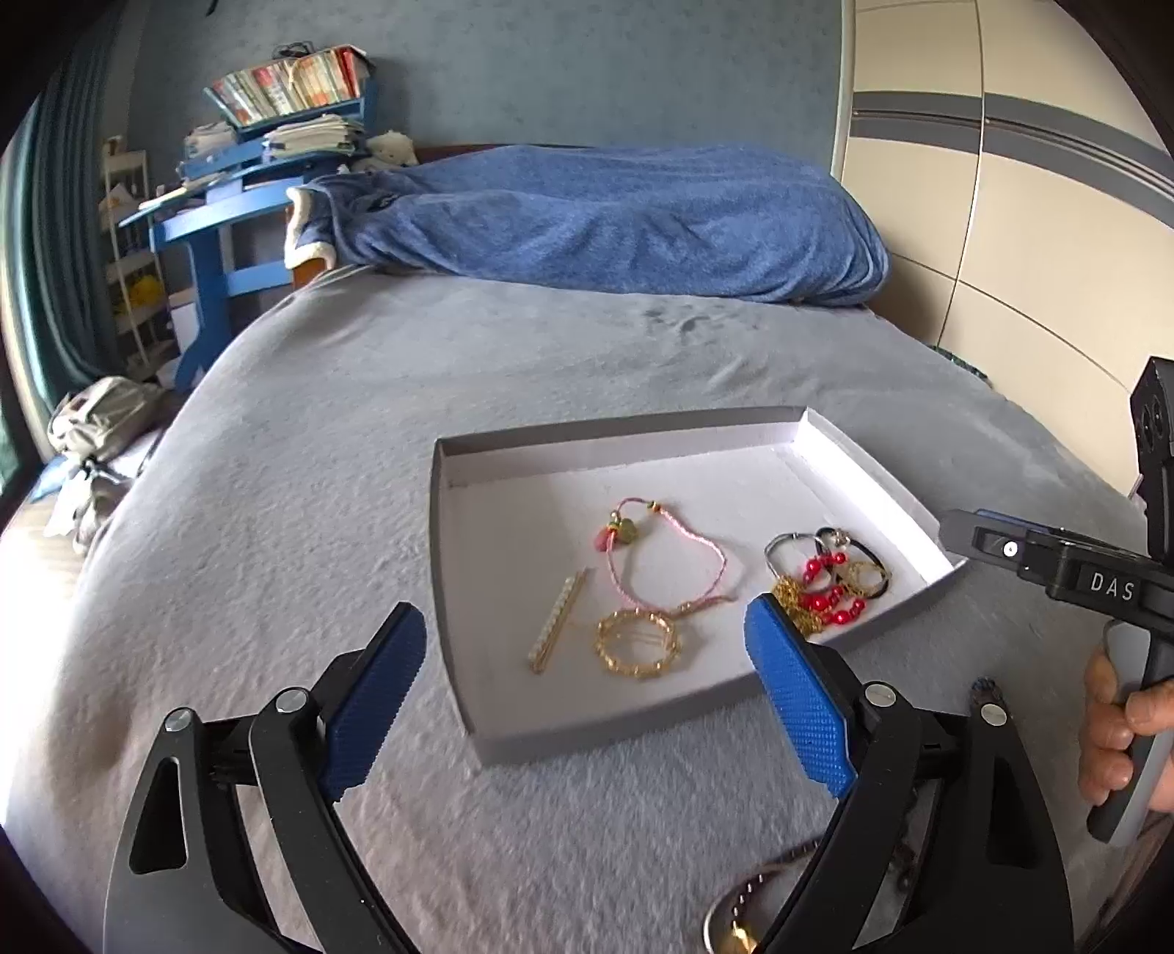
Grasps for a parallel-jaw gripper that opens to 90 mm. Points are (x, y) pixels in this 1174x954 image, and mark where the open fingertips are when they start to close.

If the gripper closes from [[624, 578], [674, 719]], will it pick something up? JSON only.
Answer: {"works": false, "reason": "blocked"}

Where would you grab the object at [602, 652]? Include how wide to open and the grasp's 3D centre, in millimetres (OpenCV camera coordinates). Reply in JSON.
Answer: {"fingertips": [[575, 655], [708, 626]], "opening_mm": 67, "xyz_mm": [27, 72, 200]}

